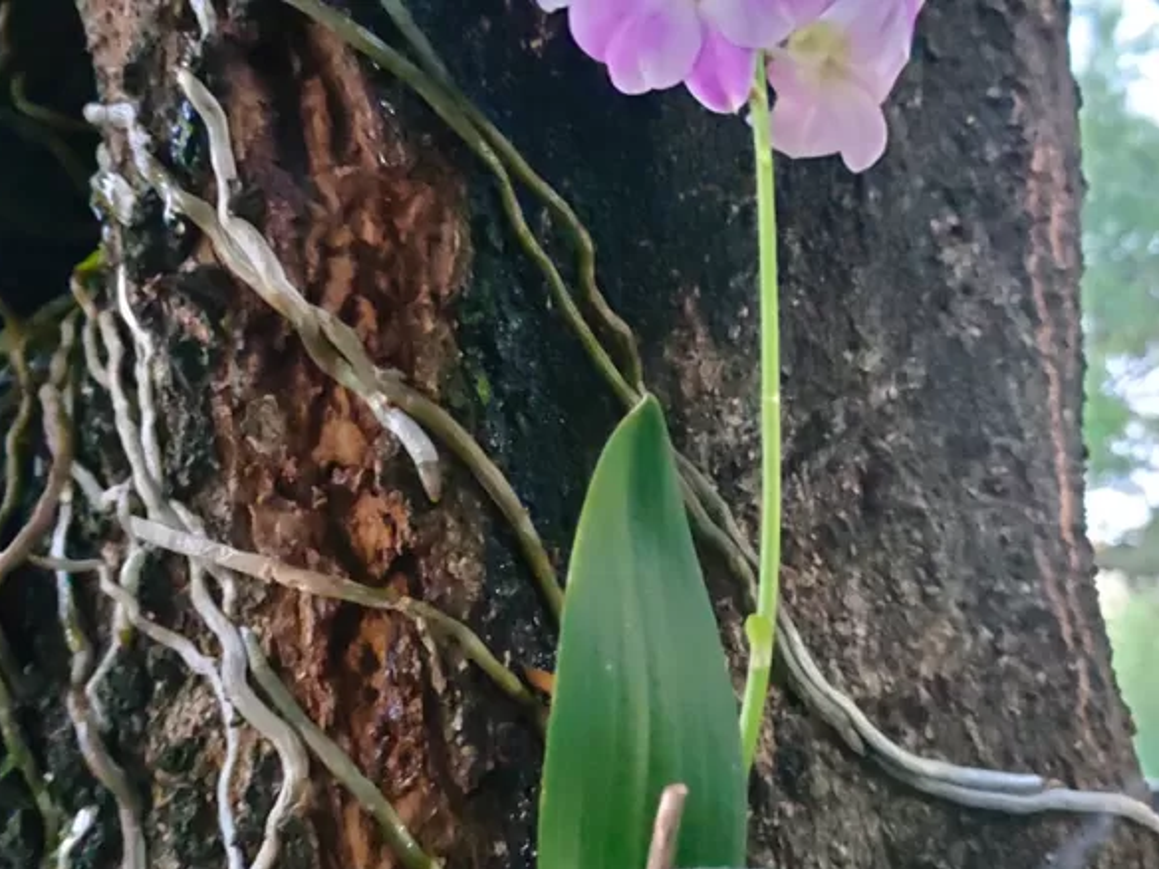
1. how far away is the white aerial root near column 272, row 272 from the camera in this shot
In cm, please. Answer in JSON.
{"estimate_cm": 47.1}
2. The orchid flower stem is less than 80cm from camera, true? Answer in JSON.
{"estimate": true}
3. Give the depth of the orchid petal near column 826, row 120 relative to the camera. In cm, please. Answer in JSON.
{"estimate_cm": 46.3}
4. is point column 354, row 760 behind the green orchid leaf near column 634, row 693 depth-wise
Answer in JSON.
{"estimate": true}
